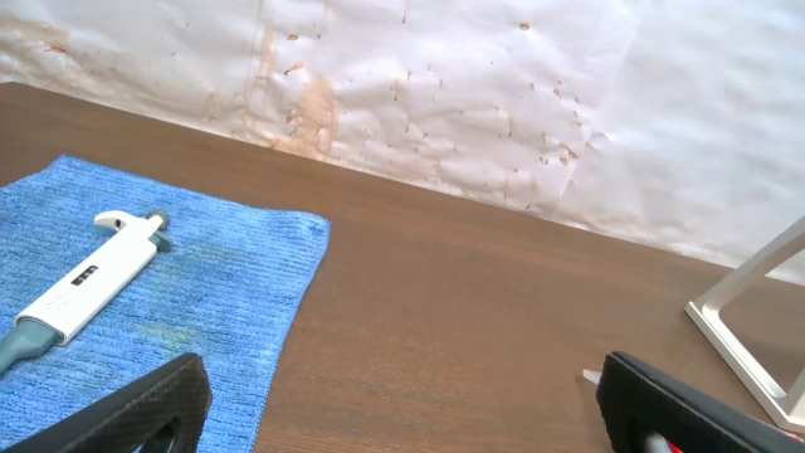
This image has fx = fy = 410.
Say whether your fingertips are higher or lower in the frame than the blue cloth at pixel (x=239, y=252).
lower
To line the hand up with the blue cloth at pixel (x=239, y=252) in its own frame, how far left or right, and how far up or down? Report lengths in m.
left by 0.161 metres / down by 0.117 metres
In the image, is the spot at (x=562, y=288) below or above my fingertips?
above
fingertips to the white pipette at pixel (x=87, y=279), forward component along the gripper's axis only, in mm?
~150 millimetres
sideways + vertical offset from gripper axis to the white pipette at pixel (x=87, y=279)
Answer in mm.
left by 223 millimetres / down by 84 millimetres
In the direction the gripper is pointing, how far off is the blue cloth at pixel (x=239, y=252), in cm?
~25.1 centimetres
